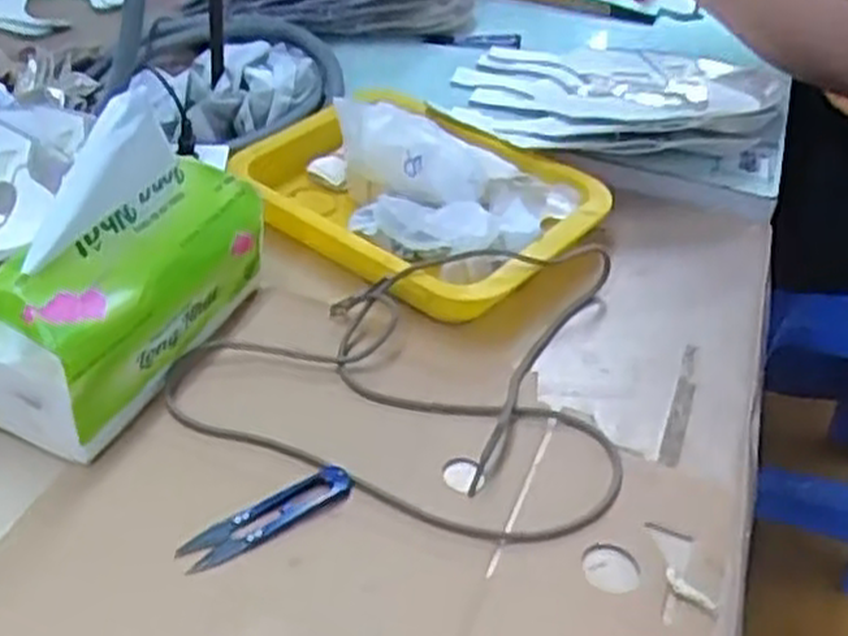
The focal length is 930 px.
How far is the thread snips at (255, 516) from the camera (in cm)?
51.0
